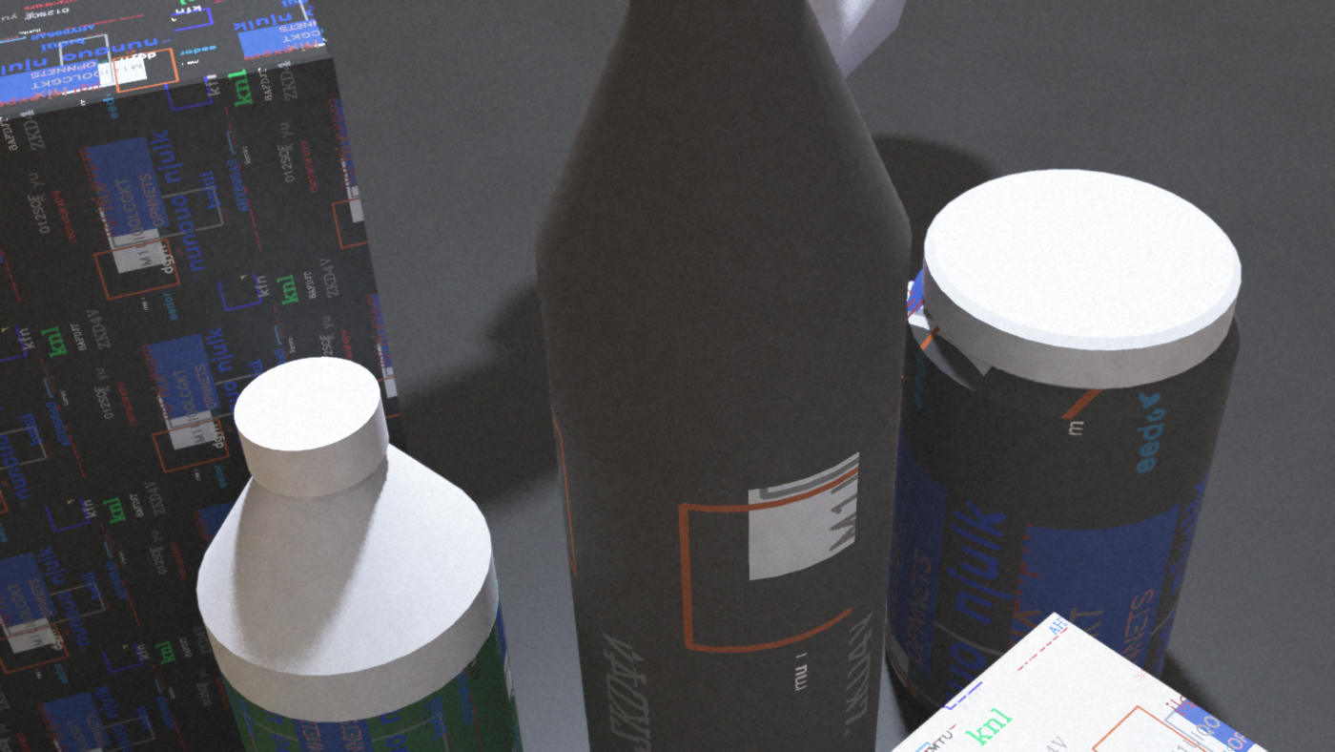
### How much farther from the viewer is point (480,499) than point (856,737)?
0.147 metres.

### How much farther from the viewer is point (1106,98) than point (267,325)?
0.350 metres.

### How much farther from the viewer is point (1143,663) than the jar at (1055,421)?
0.064 metres.

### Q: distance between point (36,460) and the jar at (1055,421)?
0.238 metres.

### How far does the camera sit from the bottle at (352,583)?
0.334 metres.

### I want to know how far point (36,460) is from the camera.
0.373 metres.

